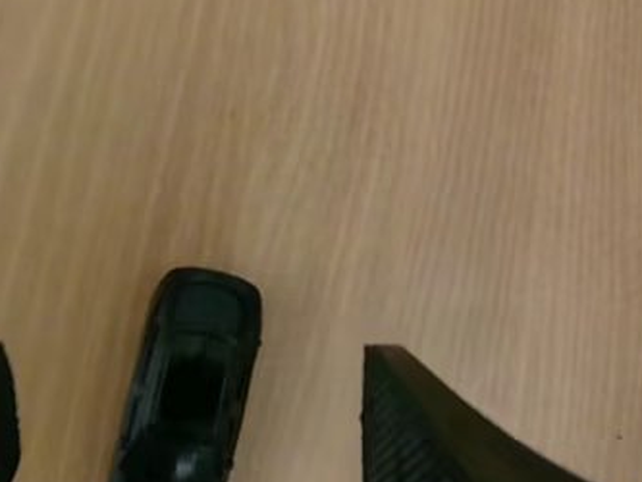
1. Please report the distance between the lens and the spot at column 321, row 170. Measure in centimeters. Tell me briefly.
Approximately 20.8 cm.
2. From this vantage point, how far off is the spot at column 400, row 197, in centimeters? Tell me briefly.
The camera is 21.2 cm from the spot at column 400, row 197.
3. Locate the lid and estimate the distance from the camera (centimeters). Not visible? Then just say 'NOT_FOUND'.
NOT_FOUND
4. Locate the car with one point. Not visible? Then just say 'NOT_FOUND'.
column 182, row 411
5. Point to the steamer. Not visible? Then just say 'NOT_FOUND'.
NOT_FOUND
